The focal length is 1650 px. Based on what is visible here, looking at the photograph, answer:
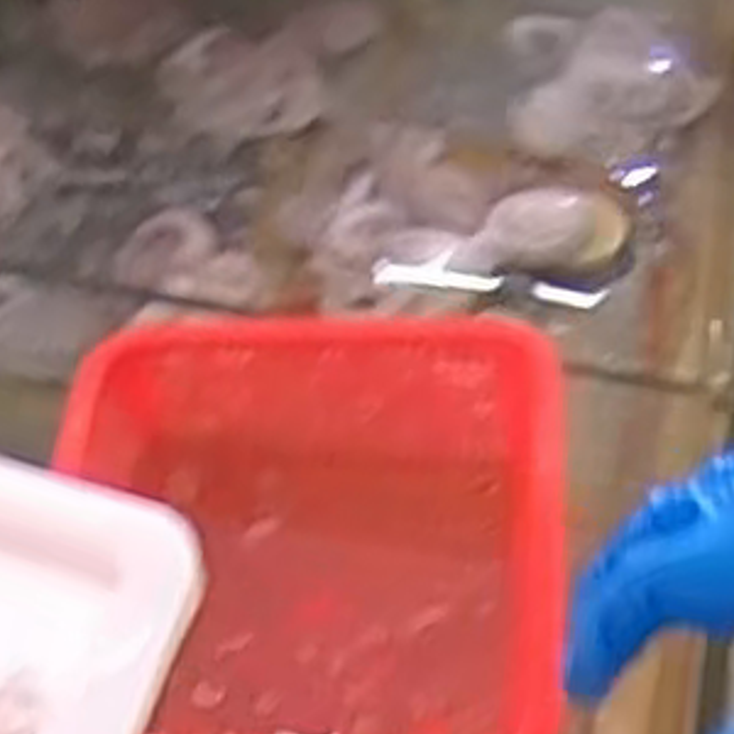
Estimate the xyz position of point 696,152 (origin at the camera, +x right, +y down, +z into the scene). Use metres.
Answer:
(0.180, -0.118, 0.910)

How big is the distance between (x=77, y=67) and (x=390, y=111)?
178mm

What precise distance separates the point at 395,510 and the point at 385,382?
0.063 m

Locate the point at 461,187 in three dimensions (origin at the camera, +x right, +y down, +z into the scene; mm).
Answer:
(48, -93, 852)

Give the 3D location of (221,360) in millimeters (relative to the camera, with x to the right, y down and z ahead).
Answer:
(-62, -3, 695)

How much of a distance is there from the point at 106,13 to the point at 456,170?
22.5 cm

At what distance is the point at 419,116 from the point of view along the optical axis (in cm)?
90.7

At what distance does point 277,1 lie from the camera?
92.3 cm

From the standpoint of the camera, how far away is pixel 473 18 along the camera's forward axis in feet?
3.179

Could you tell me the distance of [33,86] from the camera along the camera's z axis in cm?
88.7

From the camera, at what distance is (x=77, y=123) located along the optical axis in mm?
872

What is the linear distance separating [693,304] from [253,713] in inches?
11.82

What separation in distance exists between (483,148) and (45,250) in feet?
0.780

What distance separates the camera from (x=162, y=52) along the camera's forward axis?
3.002ft

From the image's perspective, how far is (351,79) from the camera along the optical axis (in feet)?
3.001

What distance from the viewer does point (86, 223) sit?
2.707 feet

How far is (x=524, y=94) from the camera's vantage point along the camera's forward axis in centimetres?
89.5

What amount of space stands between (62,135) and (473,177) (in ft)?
0.721
